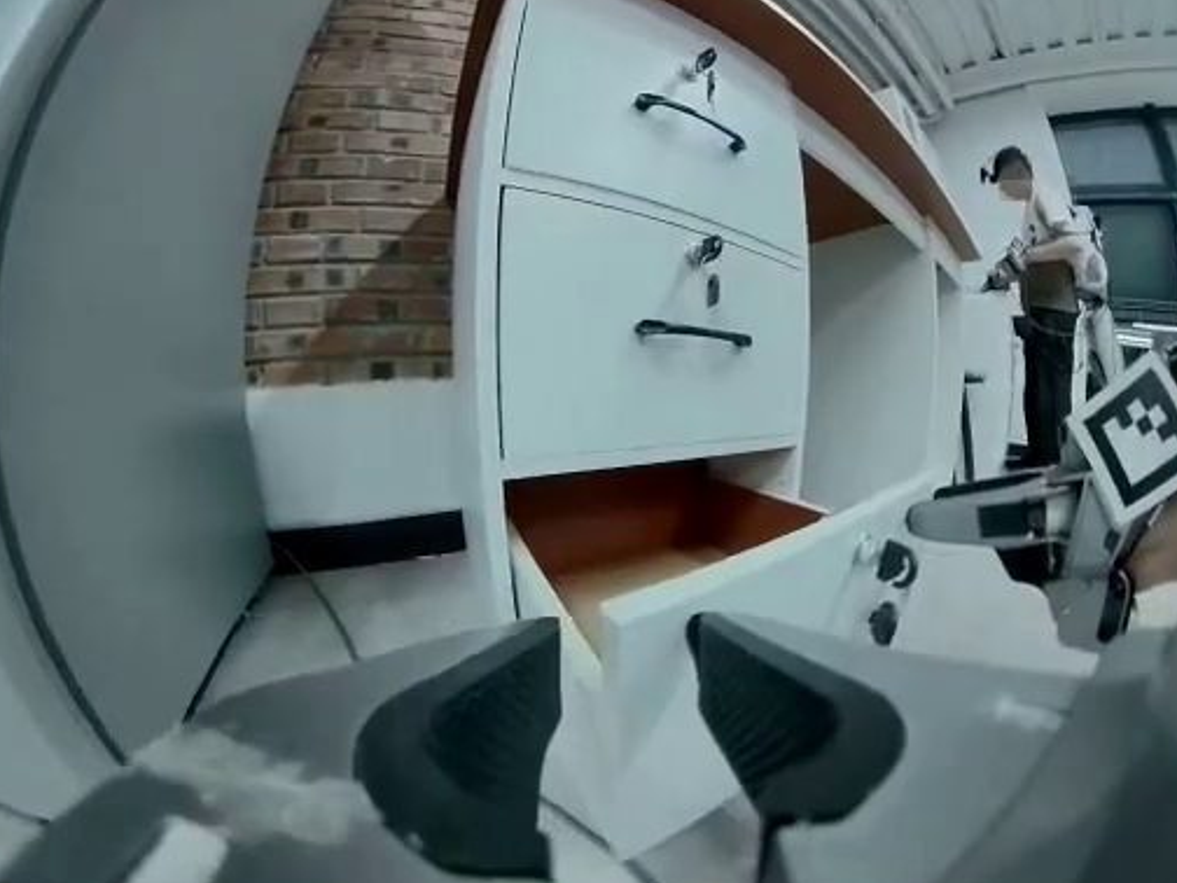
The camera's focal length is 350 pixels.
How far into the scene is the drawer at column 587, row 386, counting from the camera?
23.1 centimeters
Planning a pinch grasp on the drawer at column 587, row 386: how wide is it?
17.0 centimeters
